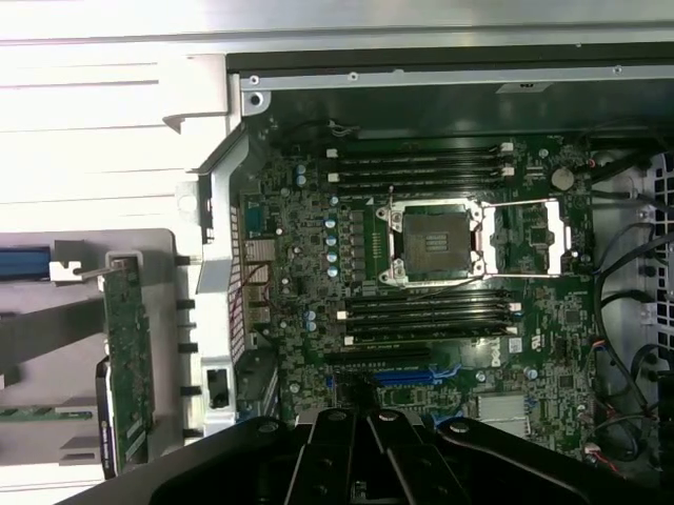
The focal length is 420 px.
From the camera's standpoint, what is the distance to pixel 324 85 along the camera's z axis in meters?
0.21

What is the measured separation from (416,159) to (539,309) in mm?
172

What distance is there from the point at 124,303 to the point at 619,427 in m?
0.43

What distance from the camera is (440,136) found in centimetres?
35.3

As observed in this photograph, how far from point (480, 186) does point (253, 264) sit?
0.669ft

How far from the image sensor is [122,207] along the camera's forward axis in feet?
1.22

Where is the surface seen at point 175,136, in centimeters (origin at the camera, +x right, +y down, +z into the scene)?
(-14.5, -11.0, 37.3)

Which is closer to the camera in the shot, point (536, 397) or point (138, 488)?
point (138, 488)

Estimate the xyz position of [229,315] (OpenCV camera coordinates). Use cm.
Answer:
(-5.4, 2.9, 21.0)

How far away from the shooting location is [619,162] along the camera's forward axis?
375 millimetres

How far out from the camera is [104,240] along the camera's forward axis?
14.45 inches

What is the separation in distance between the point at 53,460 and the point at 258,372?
0.23m

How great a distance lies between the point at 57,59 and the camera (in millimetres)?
367

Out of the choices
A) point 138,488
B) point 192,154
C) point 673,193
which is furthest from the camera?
point 673,193

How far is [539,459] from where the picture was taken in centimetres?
8.7

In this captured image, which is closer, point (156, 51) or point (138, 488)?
point (138, 488)

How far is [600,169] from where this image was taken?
1.224 feet

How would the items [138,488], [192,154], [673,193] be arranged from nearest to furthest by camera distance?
1. [138,488]
2. [192,154]
3. [673,193]

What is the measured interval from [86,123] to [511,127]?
371 mm

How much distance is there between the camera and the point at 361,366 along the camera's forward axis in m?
0.36

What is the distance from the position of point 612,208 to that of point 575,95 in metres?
0.17

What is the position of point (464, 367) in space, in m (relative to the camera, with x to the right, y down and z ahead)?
(0.114, 0.098, 0.365)
